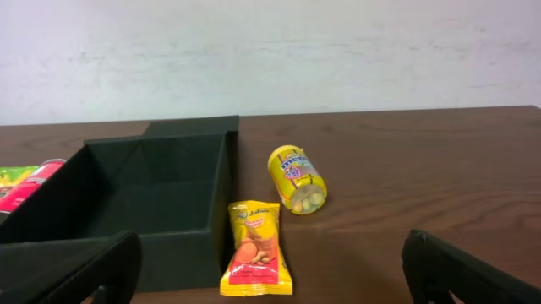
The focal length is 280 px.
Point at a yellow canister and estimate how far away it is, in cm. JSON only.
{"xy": [299, 182], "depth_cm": 31.2}
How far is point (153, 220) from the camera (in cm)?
34.4
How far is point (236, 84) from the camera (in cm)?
58.7
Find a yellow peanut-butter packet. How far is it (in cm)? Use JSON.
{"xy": [256, 275], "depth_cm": 24.9}
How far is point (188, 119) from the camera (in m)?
0.621
